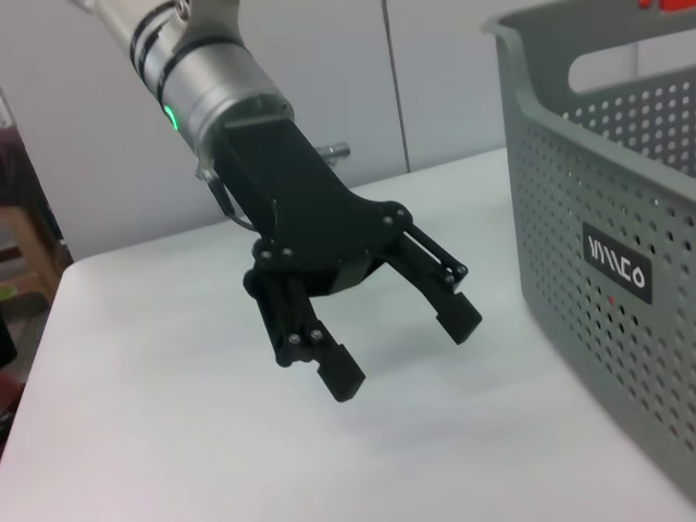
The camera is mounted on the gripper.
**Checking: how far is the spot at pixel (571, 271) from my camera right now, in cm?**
34.8 centimetres.

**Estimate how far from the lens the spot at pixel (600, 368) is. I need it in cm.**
34.2 centimetres.

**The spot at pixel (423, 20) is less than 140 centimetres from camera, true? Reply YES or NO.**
YES.

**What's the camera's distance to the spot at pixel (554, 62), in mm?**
428 millimetres.

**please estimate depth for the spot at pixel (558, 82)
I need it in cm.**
43.4 centimetres.

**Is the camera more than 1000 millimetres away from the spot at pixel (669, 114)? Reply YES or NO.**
NO.

